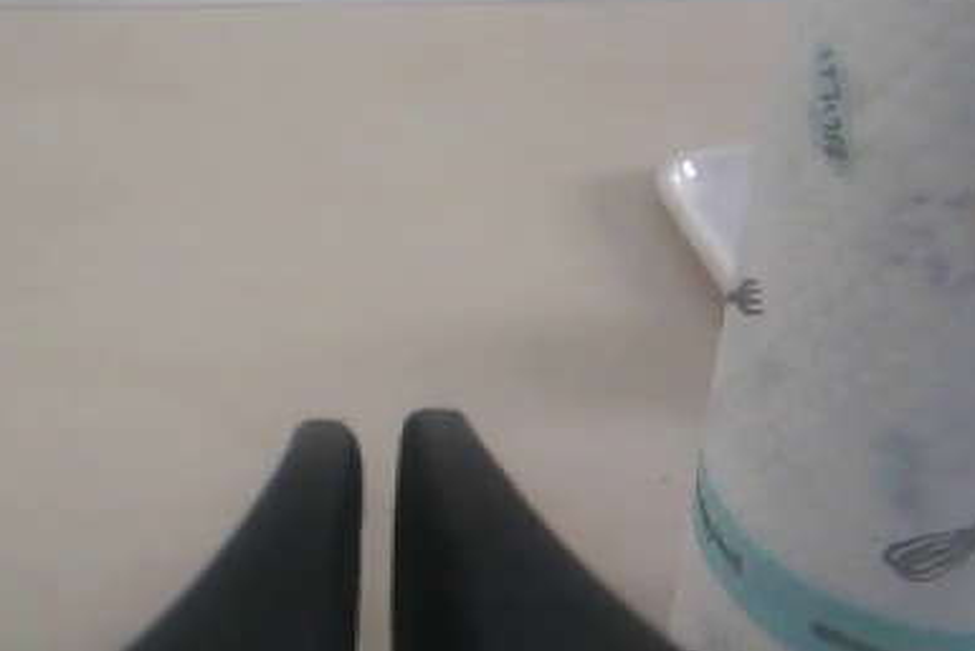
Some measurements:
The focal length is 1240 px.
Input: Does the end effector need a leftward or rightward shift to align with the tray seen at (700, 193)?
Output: Right.
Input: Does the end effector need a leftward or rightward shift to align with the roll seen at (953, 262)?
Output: Right.
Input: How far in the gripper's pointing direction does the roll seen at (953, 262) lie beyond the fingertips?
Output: Approximately 8 centimeters.
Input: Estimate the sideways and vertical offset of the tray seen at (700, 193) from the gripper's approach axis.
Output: 13 centimeters to the right, then 9 centimeters down.
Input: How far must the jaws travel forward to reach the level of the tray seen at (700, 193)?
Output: Approximately 37 centimeters.
